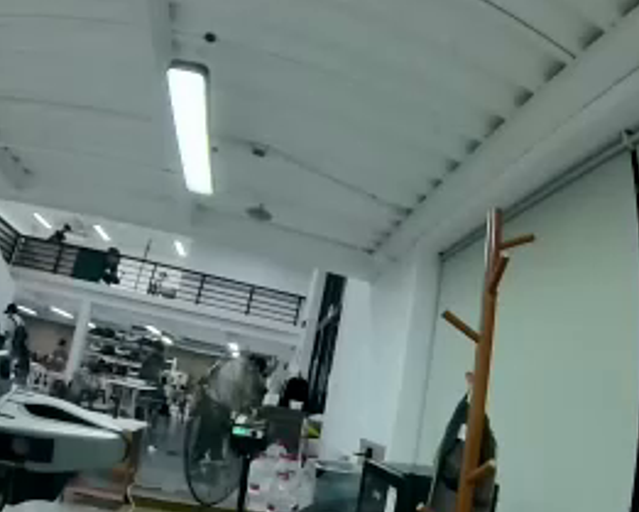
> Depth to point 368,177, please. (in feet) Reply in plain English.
It's roughly 9.4 ft from the lens.
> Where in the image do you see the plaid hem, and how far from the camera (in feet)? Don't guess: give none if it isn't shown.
none
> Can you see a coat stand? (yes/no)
Yes
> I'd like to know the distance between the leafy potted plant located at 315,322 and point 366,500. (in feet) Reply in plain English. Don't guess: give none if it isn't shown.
none
